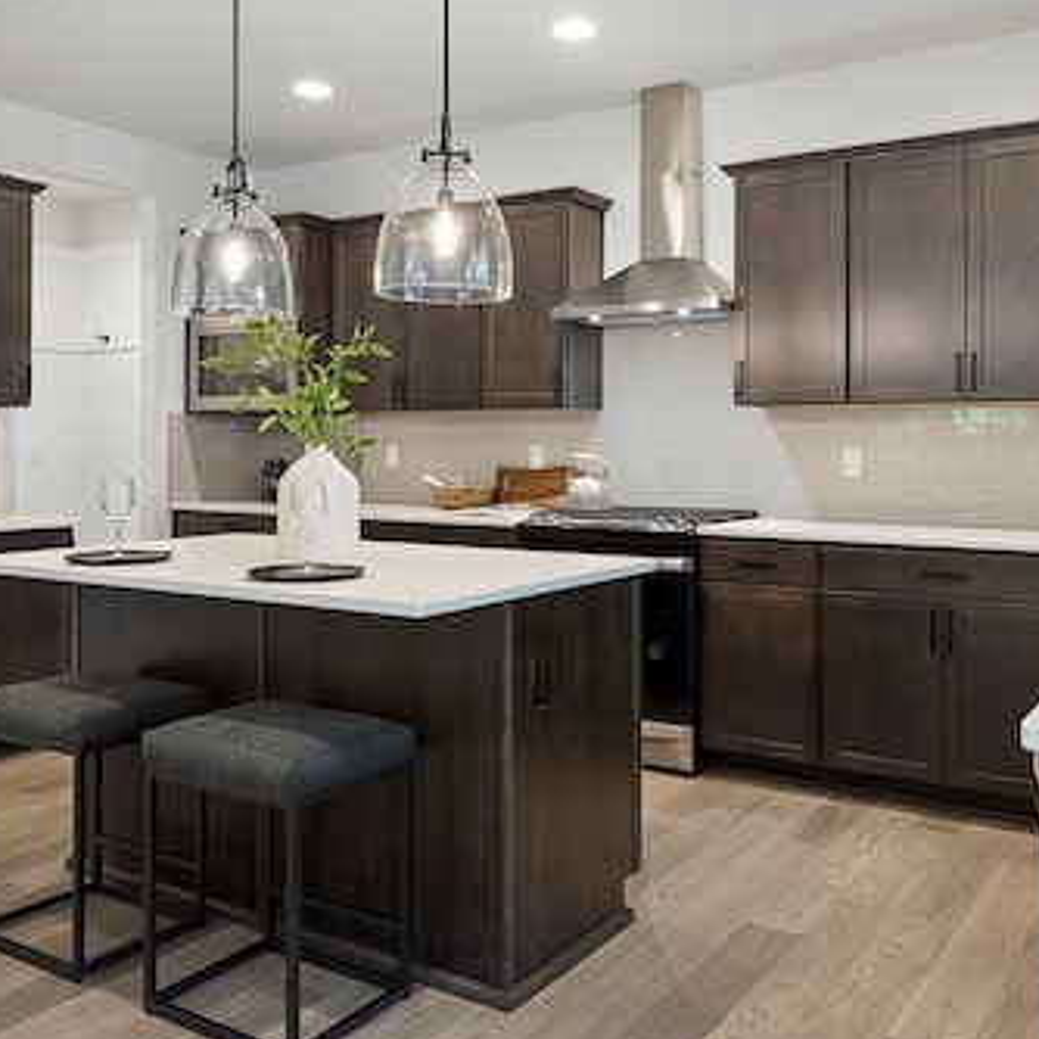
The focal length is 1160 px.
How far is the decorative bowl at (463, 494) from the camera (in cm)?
538.3
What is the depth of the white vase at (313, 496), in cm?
293.8
